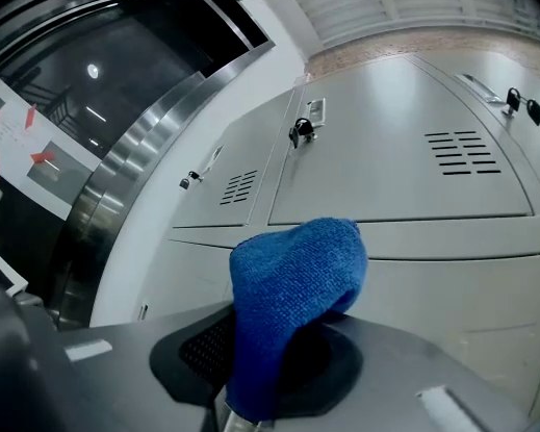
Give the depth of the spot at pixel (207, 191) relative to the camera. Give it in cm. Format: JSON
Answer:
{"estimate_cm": 32.9}
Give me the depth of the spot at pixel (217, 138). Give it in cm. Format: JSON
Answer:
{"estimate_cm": 53.0}
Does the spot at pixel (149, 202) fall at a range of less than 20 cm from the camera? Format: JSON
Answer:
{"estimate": false}
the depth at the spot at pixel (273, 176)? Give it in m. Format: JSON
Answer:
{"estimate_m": 0.221}
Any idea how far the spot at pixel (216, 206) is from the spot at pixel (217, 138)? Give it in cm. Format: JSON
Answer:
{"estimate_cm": 38.6}
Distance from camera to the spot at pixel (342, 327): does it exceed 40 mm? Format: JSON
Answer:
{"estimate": true}
